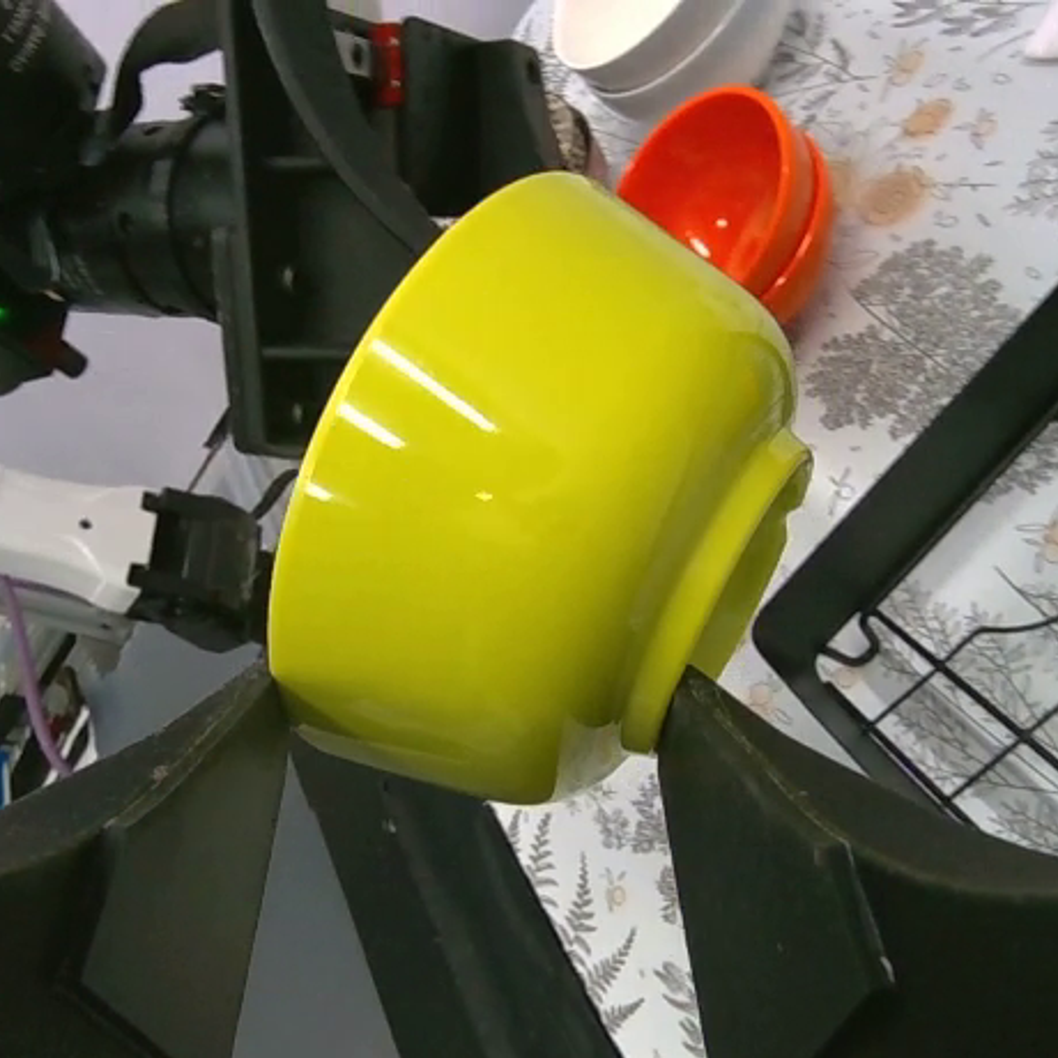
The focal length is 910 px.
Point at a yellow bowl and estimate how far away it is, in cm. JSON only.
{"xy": [553, 477], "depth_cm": 11.6}
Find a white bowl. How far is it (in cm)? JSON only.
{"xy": [737, 56], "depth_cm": 44.4}
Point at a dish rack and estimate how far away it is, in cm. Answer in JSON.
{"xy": [997, 633], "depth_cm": 32.1}
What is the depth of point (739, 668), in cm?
39.2
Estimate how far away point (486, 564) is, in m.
0.12
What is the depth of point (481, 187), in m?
0.28
